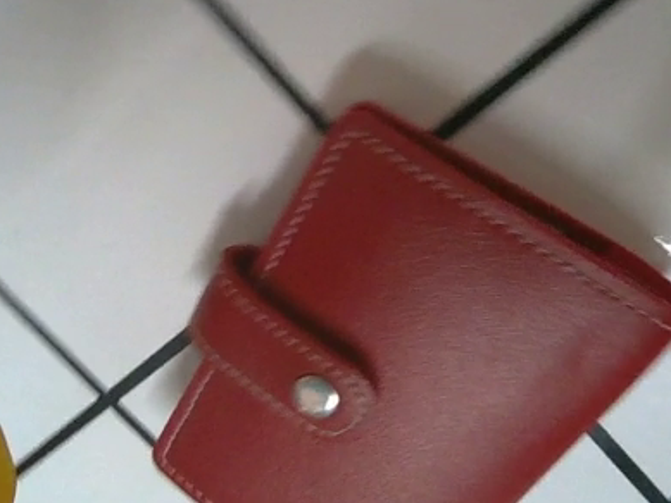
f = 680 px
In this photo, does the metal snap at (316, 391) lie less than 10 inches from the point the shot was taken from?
Yes.

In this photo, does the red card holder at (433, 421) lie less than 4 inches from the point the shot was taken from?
No.

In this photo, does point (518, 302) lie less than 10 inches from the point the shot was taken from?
Yes.

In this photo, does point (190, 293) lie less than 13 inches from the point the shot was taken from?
Yes.

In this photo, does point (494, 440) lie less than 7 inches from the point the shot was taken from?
Yes.

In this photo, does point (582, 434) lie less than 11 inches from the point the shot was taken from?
Yes.

